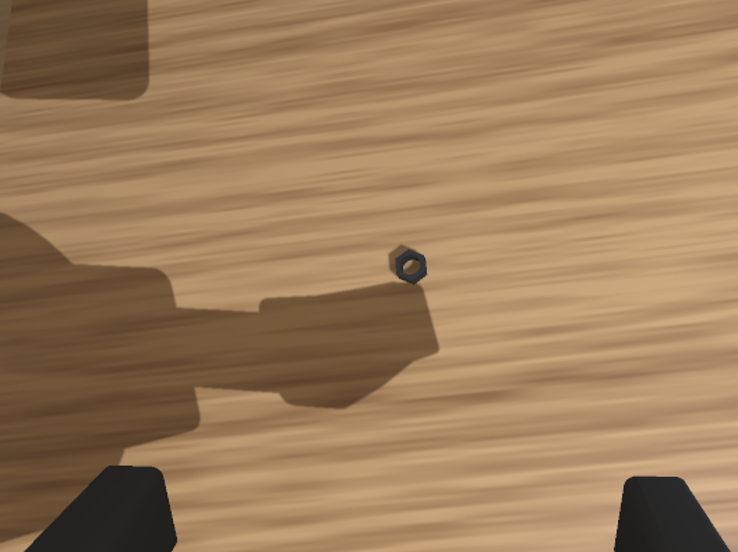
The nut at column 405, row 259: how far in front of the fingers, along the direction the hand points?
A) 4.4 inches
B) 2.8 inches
A)
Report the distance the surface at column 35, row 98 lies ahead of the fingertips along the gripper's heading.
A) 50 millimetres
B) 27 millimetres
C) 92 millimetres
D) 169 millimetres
D)
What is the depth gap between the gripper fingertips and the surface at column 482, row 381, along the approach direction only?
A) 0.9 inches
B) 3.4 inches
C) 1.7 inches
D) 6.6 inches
B)
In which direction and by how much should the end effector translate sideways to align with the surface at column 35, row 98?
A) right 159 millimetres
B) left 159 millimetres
B)
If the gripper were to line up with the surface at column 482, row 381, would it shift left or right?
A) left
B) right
B)
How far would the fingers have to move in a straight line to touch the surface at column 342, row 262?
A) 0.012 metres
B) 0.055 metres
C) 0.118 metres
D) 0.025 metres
C)
